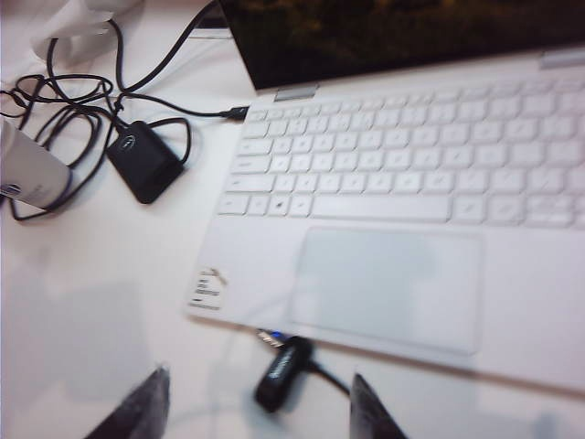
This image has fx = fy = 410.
From this photo, how wide is the tiny black charger plug @ (293, 357) in centimetres?
1.6 centimeters
Tell me the distance between the camera and the tiny black charger plug @ (293, 357). (in centimetres)
25.2 centimeters
